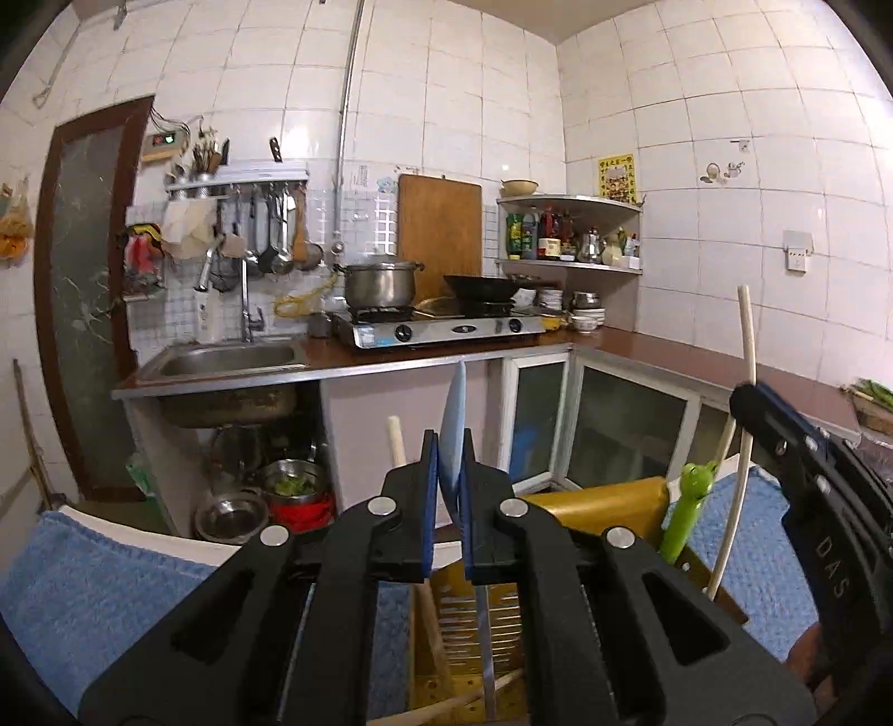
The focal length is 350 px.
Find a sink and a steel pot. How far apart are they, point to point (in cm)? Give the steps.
Sink: pixel (223, 361), depth ≈ 91.9 cm
Steel pot: pixel (381, 285), depth ≈ 107.2 cm
Offset across the image ≈ 54.6 cm
Depth offset = 107.2 − 91.9 = 15.3 cm
Distance = √(offset across the image² + depth offset²) = √(54.6² + 15.3²) = 56.7 cm
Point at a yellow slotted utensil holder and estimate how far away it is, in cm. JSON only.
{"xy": [597, 500], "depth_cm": 13.7}
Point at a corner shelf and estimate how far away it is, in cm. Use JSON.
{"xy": [575, 266], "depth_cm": 148.5}
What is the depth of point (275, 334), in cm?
125.5
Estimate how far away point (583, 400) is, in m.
1.258
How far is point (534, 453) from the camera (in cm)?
134.1
